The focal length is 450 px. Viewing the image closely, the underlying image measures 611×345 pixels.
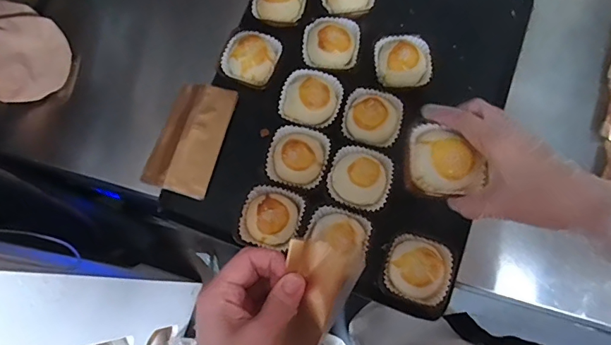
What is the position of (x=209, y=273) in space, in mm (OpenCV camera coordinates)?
(-289, 302, 1354)

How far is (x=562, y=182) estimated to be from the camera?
13.04 inches

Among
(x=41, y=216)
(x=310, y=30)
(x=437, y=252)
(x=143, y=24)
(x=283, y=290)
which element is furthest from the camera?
(x=143, y=24)

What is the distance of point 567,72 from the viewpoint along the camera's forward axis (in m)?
0.586

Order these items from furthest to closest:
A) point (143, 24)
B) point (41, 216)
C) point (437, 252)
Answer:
point (143, 24) > point (41, 216) > point (437, 252)

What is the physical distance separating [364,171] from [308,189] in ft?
0.216

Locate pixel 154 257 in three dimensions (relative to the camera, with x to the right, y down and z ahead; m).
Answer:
(-0.413, 0.233, 1.236)

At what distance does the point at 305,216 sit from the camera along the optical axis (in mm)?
498

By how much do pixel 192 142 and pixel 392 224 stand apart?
255mm

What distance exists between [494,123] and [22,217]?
0.684 meters

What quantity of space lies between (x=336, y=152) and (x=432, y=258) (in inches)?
6.20

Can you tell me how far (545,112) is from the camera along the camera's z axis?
23.28 inches

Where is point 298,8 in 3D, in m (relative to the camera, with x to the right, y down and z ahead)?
(-0.009, -0.209, 0.576)

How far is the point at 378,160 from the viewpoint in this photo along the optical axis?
0.509 m

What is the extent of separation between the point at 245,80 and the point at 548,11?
0.416 m

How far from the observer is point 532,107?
0.599 m

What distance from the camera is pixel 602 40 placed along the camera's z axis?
0.593 m

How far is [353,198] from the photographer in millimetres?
504

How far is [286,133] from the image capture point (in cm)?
52.2

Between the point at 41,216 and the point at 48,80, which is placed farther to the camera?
the point at 41,216

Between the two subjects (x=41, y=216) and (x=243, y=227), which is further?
(x=41, y=216)

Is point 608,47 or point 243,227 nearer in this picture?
point 243,227

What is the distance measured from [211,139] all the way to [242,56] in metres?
0.107
